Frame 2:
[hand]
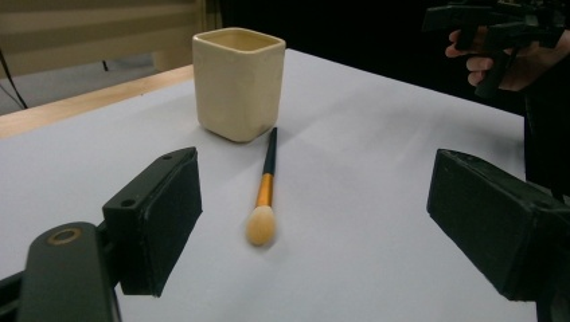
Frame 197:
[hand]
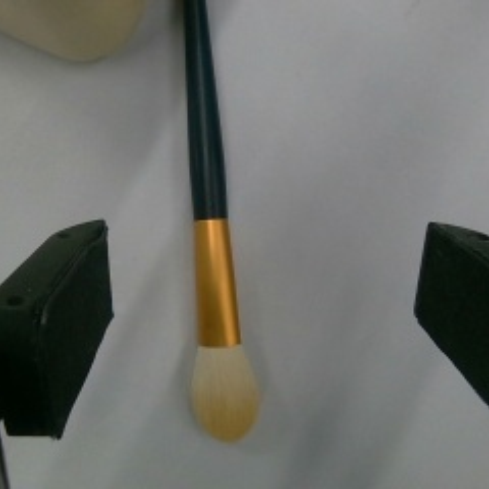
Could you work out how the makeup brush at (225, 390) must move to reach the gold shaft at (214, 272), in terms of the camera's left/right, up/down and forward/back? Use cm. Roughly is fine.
0 centimetres to the left, 4 centimetres up, 0 centimetres forward
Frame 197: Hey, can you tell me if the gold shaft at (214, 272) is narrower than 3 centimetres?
Yes
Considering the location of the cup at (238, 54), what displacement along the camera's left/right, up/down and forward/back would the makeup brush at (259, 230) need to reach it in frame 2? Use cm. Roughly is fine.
3 centimetres to the left, 16 centimetres up, 5 centimetres forward
